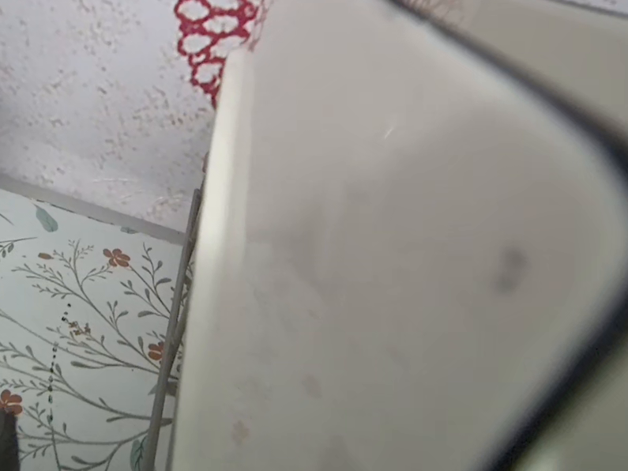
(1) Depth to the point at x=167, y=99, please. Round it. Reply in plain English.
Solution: 39 cm, roughly.
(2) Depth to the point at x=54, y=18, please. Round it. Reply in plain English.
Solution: 34 cm, roughly.
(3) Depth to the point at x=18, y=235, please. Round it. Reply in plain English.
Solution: 32 cm, roughly.
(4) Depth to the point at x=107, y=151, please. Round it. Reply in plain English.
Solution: 40 cm, roughly.
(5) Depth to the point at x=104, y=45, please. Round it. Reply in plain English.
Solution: 36 cm, roughly.
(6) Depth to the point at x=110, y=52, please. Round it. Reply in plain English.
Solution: 36 cm, roughly.
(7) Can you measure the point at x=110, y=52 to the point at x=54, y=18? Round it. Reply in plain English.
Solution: ~5 cm
